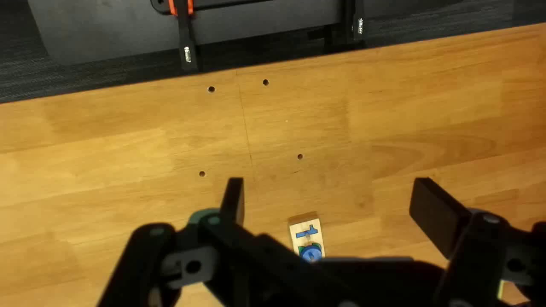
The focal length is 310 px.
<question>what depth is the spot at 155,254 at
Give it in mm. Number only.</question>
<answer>94</answer>
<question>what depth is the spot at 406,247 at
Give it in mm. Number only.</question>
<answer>600</answer>
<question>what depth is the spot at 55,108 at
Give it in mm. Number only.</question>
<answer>448</answer>
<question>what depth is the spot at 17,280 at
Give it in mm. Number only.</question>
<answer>518</answer>
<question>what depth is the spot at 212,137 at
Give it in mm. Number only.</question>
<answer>489</answer>
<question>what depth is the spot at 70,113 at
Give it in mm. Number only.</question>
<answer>452</answer>
